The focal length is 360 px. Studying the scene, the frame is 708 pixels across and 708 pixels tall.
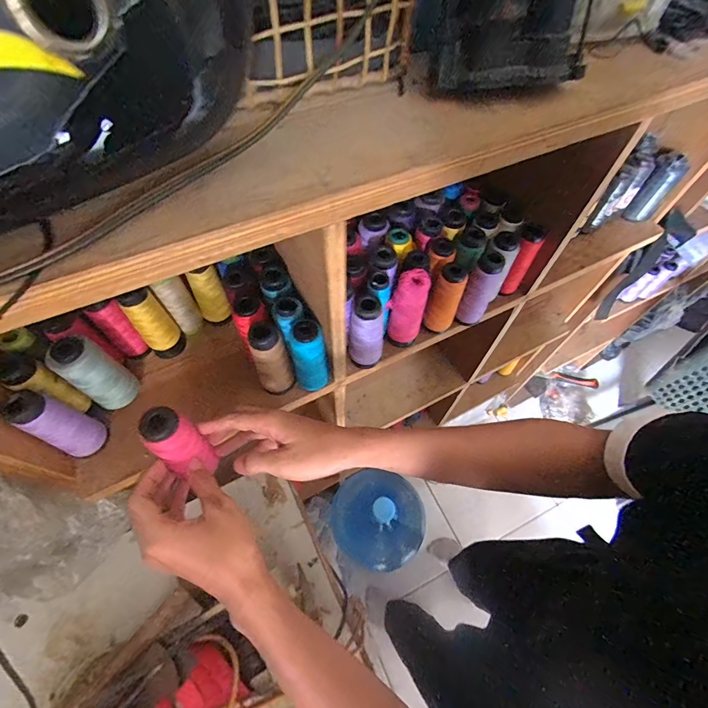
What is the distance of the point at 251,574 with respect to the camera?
0.29 metres

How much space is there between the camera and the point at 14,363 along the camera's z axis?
360mm

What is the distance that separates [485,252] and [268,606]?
0.44 metres

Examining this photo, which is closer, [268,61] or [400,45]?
[268,61]

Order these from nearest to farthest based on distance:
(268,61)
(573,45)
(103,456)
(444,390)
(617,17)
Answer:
(268,61), (573,45), (617,17), (103,456), (444,390)

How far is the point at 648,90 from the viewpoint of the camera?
33.4 cm

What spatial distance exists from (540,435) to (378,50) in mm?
371

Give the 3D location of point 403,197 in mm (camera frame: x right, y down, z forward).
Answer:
(37, -118, 273)

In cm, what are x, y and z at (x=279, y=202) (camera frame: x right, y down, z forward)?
(-4.9, -10.1, 24.0)

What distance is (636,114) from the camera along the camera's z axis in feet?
1.10

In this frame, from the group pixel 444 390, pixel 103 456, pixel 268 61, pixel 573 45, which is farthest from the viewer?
pixel 444 390

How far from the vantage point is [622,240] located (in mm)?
662

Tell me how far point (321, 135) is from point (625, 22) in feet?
1.06

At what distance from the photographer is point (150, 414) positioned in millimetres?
307

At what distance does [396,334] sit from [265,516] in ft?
1.30

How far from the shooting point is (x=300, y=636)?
0.28 meters

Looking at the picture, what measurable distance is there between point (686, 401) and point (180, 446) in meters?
1.21

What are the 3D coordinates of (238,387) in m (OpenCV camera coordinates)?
(-0.155, 0.044, 0.487)

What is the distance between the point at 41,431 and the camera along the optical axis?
360 millimetres

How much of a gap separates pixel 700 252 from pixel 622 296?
0.19 m

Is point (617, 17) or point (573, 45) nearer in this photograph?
point (573, 45)

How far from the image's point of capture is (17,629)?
20.67 inches
